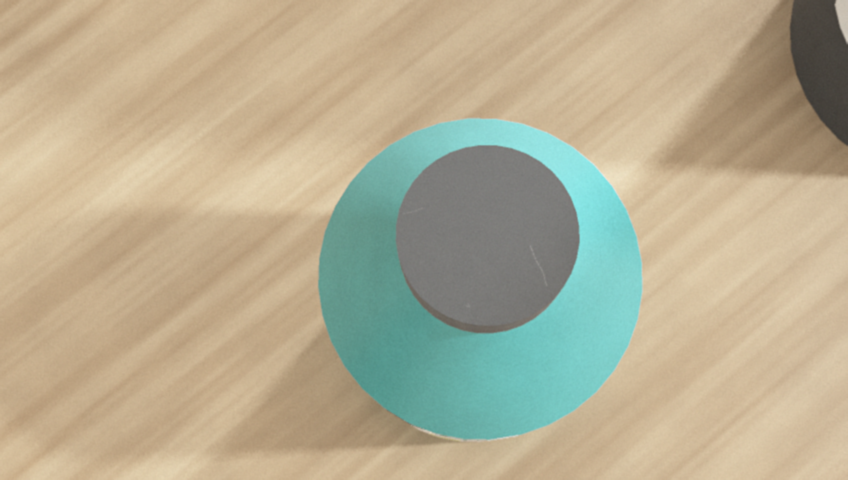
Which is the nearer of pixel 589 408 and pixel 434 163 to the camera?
pixel 434 163

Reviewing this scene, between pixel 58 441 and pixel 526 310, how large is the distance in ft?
0.642

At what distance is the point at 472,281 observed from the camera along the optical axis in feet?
0.613

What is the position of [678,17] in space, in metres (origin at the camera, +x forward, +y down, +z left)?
(0.351, -0.068, -0.077)

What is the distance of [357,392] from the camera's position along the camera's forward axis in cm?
33.3

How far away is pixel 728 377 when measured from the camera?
0.332 m

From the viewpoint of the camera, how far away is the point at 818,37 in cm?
32.4

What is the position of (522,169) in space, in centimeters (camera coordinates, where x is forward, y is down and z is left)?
(19.0, -1.2, -1.6)

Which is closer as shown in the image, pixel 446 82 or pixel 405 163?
pixel 405 163

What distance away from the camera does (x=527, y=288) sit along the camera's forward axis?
186mm

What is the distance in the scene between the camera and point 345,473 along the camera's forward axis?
329 mm

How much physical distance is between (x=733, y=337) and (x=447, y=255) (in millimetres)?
171

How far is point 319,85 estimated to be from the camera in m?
0.349

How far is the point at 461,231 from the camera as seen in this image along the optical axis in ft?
0.618

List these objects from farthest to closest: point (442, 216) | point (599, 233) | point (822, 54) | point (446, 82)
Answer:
point (446, 82), point (822, 54), point (599, 233), point (442, 216)

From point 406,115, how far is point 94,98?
0.095 meters

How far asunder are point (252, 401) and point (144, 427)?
1.25 inches

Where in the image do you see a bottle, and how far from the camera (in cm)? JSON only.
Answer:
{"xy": [480, 279], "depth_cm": 18.7}
